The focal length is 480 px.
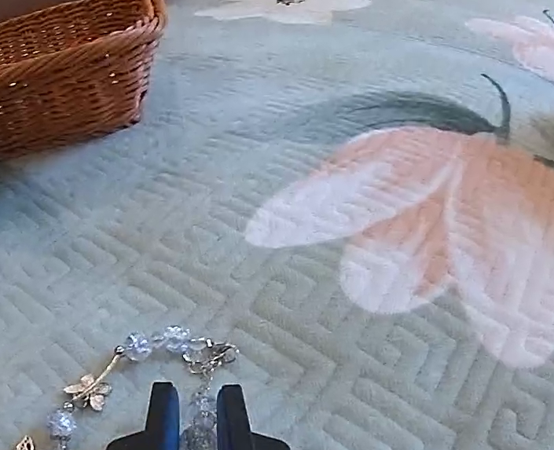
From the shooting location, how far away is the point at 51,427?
129 mm

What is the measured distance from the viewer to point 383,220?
20.1cm

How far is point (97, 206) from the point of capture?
8.75 inches

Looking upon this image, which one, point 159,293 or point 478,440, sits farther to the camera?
point 159,293

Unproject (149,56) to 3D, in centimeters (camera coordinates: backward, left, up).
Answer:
(-25.1, 6.8, 9.6)

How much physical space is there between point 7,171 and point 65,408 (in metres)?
0.179

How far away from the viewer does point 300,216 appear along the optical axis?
0.206 metres

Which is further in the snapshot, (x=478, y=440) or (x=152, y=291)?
(x=152, y=291)

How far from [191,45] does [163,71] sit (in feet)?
0.215

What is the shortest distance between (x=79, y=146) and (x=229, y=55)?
158 millimetres

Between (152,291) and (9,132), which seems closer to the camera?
(152,291)

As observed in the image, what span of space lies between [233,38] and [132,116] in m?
0.172

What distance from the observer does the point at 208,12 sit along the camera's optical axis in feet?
1.661

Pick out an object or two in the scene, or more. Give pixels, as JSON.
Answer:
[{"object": "crystal butterfly bracelet", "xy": [89, 389]}]

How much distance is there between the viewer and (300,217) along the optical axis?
0.205 metres

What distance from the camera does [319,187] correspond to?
0.726 feet

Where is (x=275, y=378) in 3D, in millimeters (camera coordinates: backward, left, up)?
(-146, 0, -48)

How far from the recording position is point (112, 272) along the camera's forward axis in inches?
7.30
